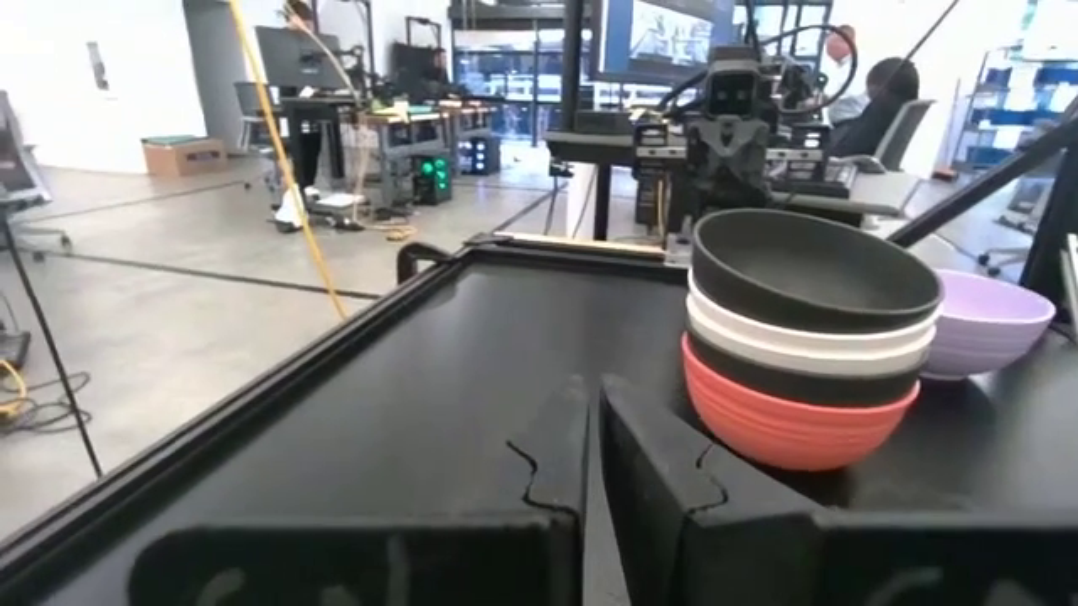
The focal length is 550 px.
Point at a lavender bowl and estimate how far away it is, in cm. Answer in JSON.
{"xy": [989, 344], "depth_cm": 45.0}
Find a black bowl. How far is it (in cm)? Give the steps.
Location: (836, 393)
Edges: (698, 357), (909, 392)
Size in pixels = √((909 − 698)² + (392 − 357)²) = 214 px
Real size ≈ 12.1 cm
Depth = focal length × real size / size in pixels = 550 × 12.1 / 214 = 31.1 cm
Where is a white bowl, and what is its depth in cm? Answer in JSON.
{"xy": [881, 362], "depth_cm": 30.1}
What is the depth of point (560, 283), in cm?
72.6
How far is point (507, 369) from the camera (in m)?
0.503
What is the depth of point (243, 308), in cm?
286.0
